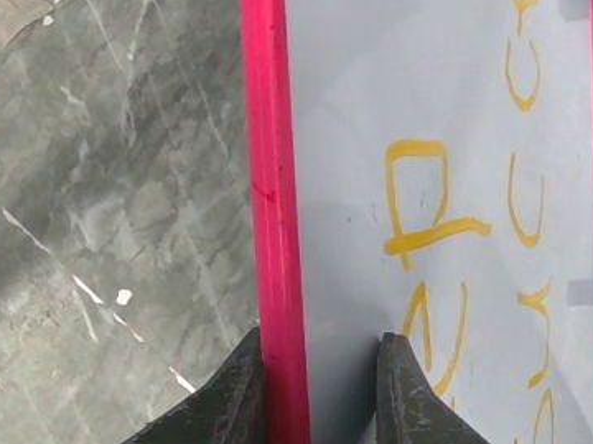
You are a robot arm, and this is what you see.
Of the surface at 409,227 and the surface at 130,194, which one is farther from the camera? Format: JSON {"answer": "surface at 130,194"}
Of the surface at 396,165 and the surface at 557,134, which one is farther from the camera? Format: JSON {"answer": "surface at 557,134"}
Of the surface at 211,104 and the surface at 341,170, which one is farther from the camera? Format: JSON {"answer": "surface at 211,104"}
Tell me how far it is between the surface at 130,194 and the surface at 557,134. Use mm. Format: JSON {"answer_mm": 181}
